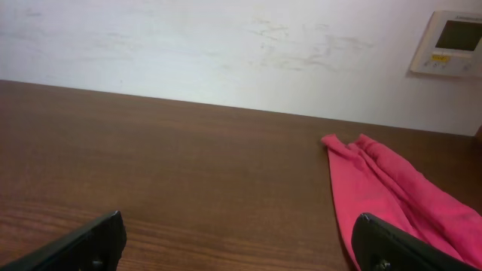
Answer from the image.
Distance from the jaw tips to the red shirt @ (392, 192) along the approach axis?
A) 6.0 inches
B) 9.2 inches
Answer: B)
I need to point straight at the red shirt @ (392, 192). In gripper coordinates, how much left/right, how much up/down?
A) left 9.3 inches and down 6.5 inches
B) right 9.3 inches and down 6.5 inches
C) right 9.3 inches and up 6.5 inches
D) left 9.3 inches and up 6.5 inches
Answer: B)
